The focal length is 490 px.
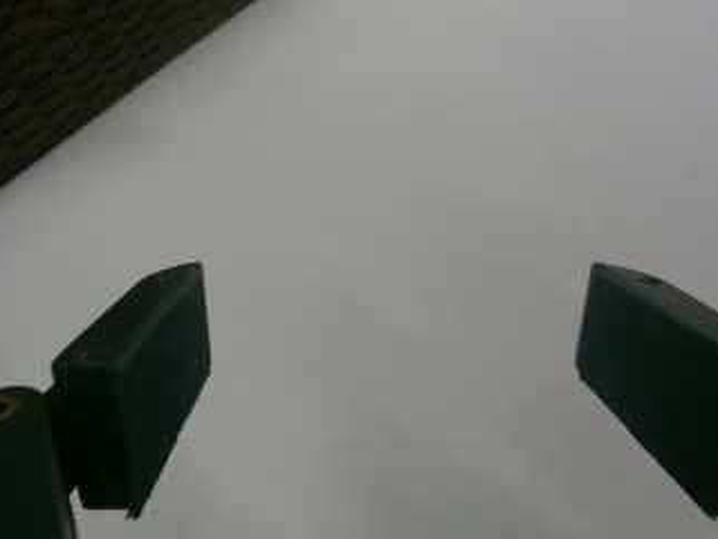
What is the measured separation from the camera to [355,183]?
0.839 ft

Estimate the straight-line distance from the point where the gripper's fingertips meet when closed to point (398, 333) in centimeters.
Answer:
9.1

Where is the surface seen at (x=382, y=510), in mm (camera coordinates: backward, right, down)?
(-164, 8, 81)

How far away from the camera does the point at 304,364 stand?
0.200m

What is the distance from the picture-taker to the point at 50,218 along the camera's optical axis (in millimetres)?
285

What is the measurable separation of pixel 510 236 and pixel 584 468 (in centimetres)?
9.9

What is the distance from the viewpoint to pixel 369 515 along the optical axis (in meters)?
0.164

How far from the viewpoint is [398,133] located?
0.272m

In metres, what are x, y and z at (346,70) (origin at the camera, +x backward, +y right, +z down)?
(-0.317, -0.008, -0.129)

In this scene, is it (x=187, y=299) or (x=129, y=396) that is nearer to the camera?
(x=129, y=396)

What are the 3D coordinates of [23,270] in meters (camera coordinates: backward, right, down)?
(-0.263, -0.186, 0.001)

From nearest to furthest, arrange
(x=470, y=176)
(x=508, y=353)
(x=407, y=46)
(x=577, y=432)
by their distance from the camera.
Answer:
(x=577, y=432) → (x=508, y=353) → (x=470, y=176) → (x=407, y=46)

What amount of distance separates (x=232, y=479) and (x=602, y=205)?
0.192 meters

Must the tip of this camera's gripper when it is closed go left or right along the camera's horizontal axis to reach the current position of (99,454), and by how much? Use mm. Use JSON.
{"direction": "left", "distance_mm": 42}

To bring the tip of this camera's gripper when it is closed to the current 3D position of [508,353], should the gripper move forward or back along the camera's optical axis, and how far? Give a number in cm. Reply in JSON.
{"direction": "forward", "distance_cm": 7.5}

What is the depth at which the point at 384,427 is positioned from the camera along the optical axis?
179mm

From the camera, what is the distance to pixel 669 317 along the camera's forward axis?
0.252ft

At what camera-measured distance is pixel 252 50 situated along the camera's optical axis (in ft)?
1.161

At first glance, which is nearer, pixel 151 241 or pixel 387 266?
pixel 387 266

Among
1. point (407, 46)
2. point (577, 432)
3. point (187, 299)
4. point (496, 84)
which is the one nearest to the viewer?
point (187, 299)

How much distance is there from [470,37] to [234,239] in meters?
0.200

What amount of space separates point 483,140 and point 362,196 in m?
0.071

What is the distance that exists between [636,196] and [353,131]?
14.8cm

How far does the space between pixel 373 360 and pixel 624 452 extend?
0.300 ft

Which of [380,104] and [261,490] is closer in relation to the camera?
[261,490]

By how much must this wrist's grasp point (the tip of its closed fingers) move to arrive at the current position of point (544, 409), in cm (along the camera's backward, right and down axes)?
(-6.1, 5.9, 4.3)

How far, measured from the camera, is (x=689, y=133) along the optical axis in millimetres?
233
